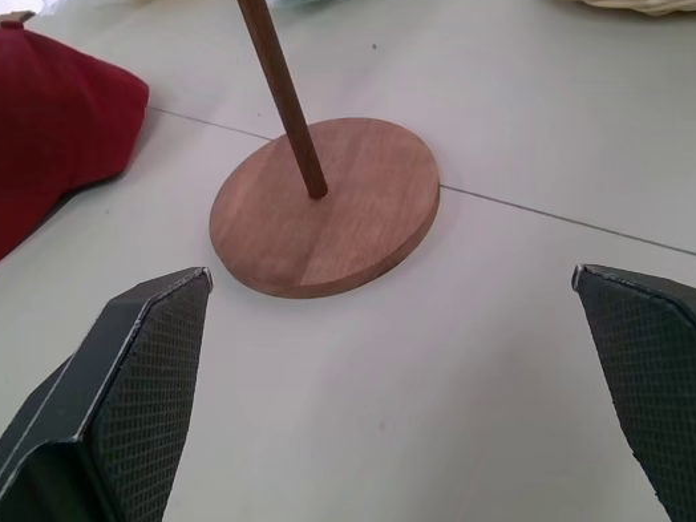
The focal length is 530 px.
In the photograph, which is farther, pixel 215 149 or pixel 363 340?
pixel 215 149

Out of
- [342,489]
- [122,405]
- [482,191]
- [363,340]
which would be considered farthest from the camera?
[482,191]

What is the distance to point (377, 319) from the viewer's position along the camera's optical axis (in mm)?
245

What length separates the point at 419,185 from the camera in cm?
28.5

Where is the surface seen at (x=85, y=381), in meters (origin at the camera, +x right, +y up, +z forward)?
(-0.031, -0.014, 0.061)

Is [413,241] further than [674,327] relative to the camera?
Yes

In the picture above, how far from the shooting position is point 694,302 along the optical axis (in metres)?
0.08

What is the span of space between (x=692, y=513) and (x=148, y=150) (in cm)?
40.6

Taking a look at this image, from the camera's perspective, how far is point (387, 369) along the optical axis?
0.22m

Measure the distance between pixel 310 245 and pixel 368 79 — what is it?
169 mm

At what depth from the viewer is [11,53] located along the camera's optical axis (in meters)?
0.36

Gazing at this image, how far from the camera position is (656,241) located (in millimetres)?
236

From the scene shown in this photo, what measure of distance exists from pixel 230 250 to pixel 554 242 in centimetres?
16.5

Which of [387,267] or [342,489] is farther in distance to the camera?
[387,267]

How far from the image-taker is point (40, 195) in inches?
14.65

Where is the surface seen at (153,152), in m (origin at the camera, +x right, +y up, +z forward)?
(-0.152, 0.085, 0.399)

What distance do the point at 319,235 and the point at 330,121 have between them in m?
0.10

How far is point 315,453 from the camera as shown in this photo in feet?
0.67

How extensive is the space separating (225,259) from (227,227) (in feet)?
0.08

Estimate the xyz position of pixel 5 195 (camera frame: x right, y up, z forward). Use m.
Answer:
(-0.252, 0.048, 0.367)

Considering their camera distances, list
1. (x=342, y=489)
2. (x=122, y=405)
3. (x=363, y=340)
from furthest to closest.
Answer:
(x=363, y=340)
(x=342, y=489)
(x=122, y=405)

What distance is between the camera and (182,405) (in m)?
0.08

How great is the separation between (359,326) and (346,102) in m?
0.19
